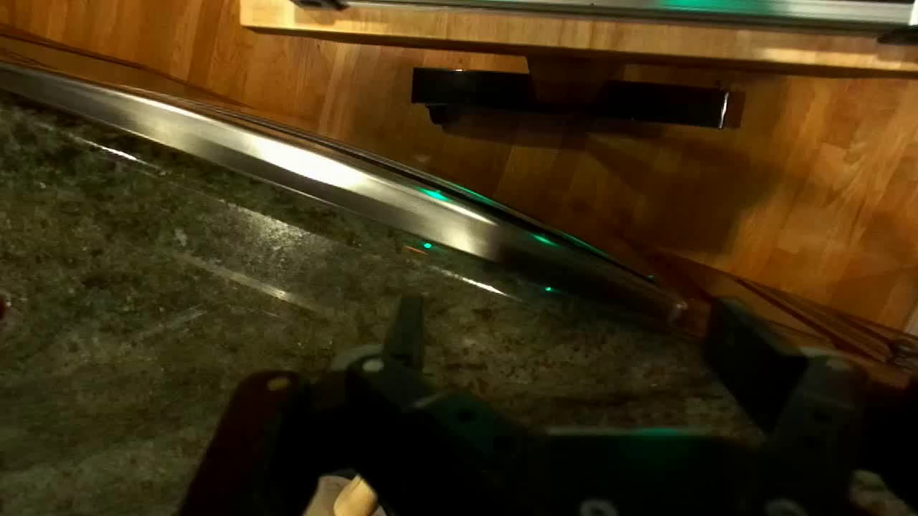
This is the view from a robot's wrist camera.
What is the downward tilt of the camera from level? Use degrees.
76
